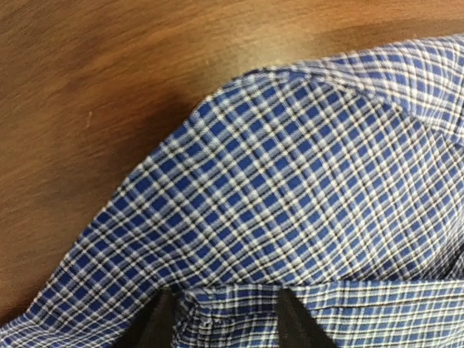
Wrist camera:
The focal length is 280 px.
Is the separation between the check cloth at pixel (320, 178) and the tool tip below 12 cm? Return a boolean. true
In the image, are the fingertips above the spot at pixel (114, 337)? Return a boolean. true
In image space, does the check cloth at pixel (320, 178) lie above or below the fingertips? above
